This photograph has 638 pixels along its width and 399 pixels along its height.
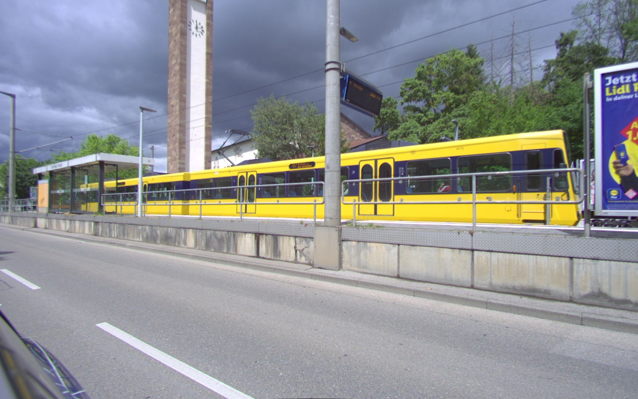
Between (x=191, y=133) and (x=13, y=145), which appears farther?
(x=191, y=133)

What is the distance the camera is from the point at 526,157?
933 centimetres

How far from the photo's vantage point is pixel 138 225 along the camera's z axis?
39.1 feet

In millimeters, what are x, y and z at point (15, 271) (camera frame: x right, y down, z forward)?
(-6730, 1609, 7462)

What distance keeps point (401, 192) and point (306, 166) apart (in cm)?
455

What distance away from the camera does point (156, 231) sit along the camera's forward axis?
1109 cm

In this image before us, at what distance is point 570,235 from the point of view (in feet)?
14.2

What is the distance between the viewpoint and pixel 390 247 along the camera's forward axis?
19.4 ft

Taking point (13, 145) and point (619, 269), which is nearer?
point (619, 269)

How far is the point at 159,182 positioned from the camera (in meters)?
22.1

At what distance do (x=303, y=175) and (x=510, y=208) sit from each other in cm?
1011

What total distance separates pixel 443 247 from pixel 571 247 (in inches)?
64.1

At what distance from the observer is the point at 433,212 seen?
35.7ft

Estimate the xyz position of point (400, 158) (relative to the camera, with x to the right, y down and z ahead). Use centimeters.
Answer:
(304, -138, 1167)

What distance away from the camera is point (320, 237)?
22.1ft

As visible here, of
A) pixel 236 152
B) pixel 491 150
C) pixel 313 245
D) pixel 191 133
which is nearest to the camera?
pixel 313 245

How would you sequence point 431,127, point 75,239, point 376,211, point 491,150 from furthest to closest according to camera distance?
point 431,127, point 75,239, point 376,211, point 491,150

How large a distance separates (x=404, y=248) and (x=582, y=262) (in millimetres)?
2365

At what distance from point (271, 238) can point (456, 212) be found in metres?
6.12

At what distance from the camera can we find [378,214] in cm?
1209

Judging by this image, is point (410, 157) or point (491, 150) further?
point (410, 157)

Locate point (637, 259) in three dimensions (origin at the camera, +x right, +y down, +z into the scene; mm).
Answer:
(3872, 714, 3970)

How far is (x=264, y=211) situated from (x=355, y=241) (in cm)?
969
